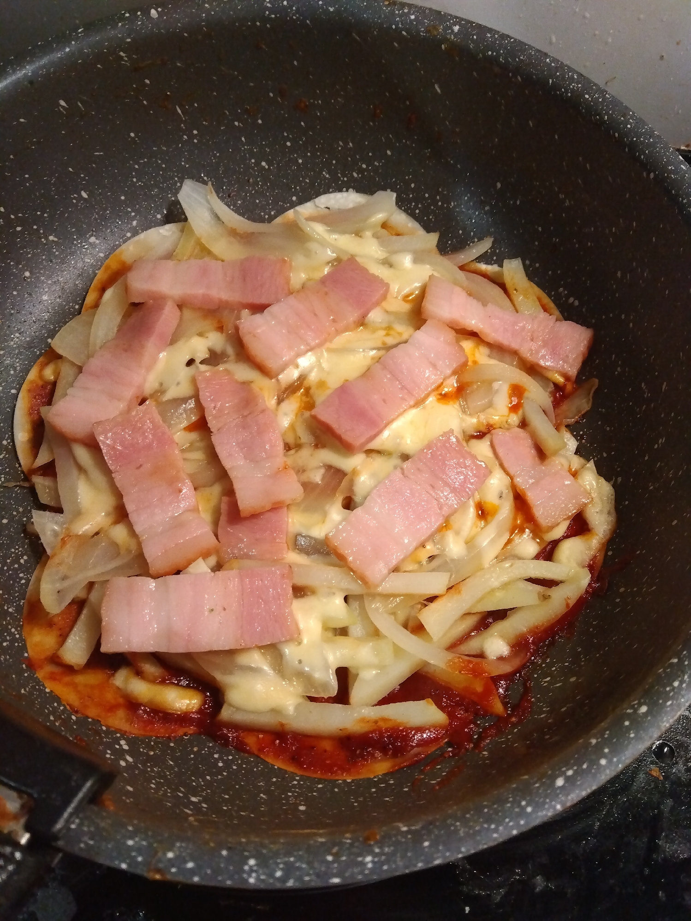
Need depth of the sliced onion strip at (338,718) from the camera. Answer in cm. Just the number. 31.3
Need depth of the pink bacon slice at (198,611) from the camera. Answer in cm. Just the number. 30.8
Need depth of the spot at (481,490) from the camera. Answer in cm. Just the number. 33.8
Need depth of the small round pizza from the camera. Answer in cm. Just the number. 32.8
